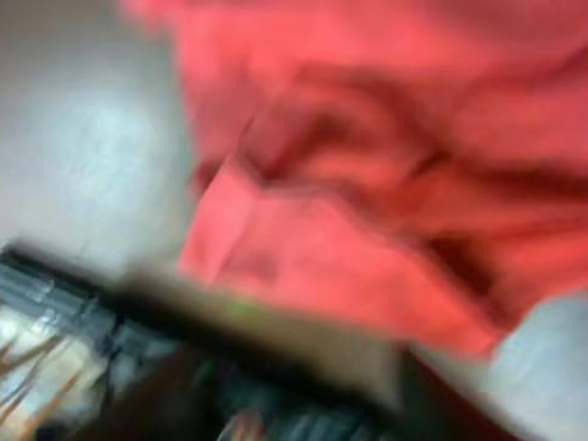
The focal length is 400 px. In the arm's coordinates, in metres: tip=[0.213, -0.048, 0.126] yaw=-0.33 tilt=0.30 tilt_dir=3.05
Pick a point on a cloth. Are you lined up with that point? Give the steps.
Cloth: pixel (440, 136)
Spot straight below the gripper: (361, 171)
Error right in the image ≈ 0.034 m
Error up in the image ≈ 0.019 m
Image right, in the arm's axes = (cos(yaw), sin(yaw)) = (cos(-0.33), sin(-0.33)) = (0.946, -0.324)
Image up, in the arm's axes = (-sin(yaw), cos(yaw)) = (0.324, 0.946)
Move = error right * image right + error up * image up = 0.034 * (0.946, -0.324) + 0.019 * (0.324, 0.946) = (0.038, 0.007) m
New position = tip + move = (0.213, -0.048) + (0.038, 0.007) = (0.251, -0.041) m
Distance to move = sqrt(0.038^2 + 0.007^2) = 0.039 m
Lined up (within 0.02 m)? 0.039 >= 0.02, so no
